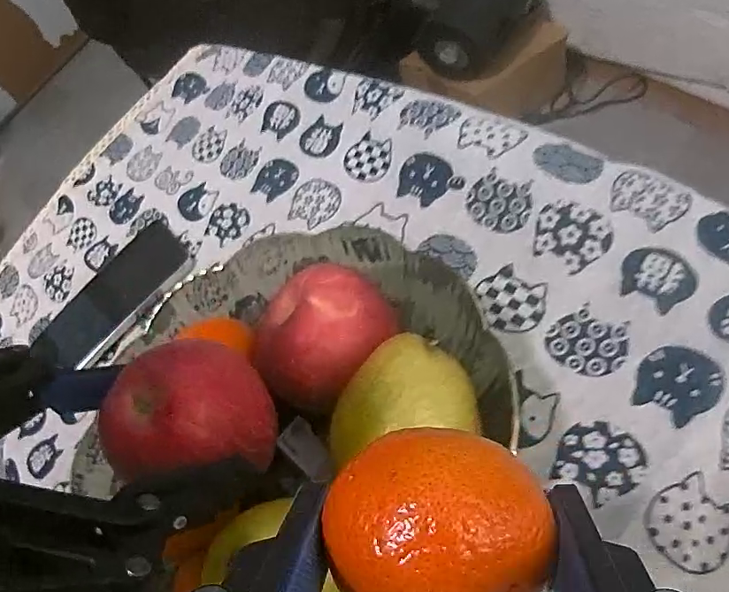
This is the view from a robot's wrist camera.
Which one is less deep in the scene, the surface at (397, 445) or the surface at (693, 347)?
The surface at (397, 445)
Quick one: how much further out is the surface at (684, 131) than the surface at (54, 315)? Report lengths in cm.
29.5 centimetres
Camera distance of the surface at (709, 74)? Report lengths in cm.
64.6 centimetres
how far apart the surface at (54, 315) and the surface at (397, 445)
Report lengths in cm.
42.0 centimetres
